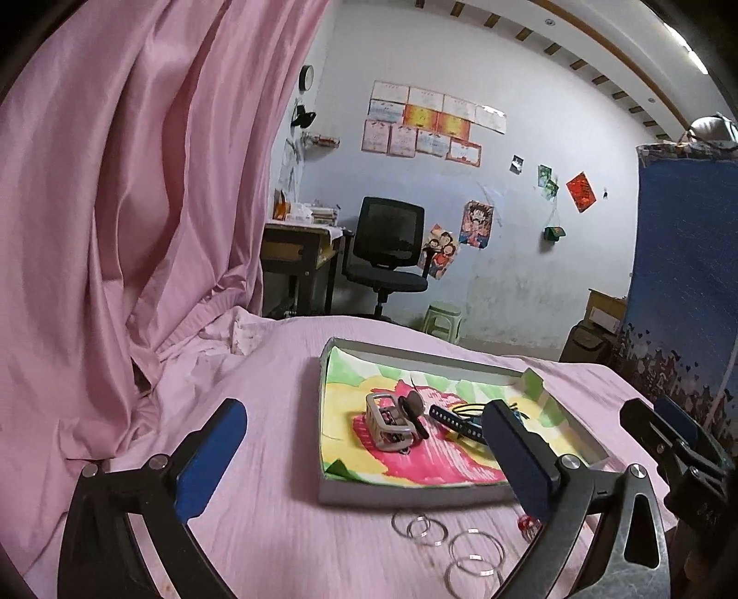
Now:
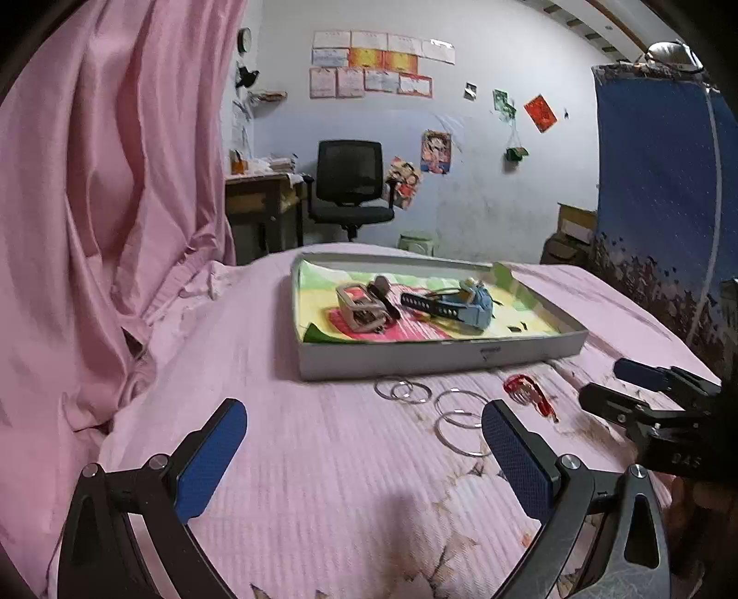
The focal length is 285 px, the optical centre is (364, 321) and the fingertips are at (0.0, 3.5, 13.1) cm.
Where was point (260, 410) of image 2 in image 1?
[272, 533]
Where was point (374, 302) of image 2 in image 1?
[404, 422]
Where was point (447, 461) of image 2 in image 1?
out of view
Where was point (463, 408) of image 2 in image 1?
[476, 552]
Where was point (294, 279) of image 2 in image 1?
[322, 371]
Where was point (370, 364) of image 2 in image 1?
[391, 501]
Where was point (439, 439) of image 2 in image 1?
[447, 589]
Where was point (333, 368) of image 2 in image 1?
[353, 499]
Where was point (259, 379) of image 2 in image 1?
[273, 493]
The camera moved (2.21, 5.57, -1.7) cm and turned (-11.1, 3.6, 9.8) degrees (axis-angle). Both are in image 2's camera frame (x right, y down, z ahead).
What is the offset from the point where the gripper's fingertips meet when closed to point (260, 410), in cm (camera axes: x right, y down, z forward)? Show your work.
Same point in image 1: (272, 533)
Lens distortion: too large to triangulate
Depth ≈ 17.4 cm
Right of the camera ≈ -6.9 cm
Down from the camera ≈ 5.9 cm
Offset = (right, down, depth) − fingertips = (-6.9, 5.9, 17.4) − (0.0, 3.5, 13.1) = (-6.9, 2.4, 4.3) cm
Is that point where the fingertips would close? no
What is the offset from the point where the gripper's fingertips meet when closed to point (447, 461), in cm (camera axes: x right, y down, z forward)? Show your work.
Same point in image 1: out of view, so can't triangulate
Depth ≈ 14.2 cm
Right of the camera ≈ 4.7 cm
Down from the camera ≈ 7.9 cm
Offset = (right, down, depth) − fingertips = (4.7, 7.9, 14.2) − (0.0, 3.5, 13.1) = (4.7, 4.4, 1.1) cm
Is that point where the fingertips would close? no
